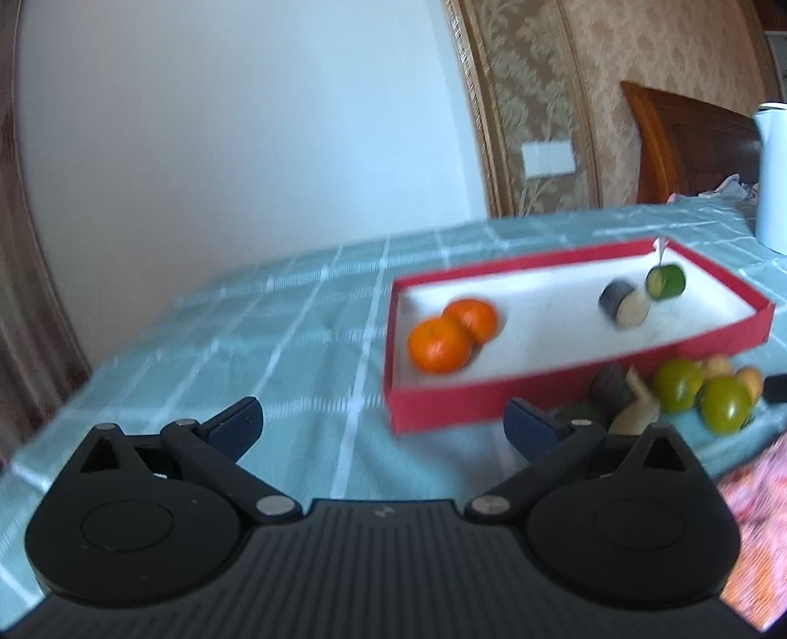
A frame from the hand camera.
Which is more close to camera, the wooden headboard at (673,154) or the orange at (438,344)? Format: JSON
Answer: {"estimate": "orange"}
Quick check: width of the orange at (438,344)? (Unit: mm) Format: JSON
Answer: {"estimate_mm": 40}
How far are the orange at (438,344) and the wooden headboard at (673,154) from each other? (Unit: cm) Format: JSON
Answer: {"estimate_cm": 121.9}
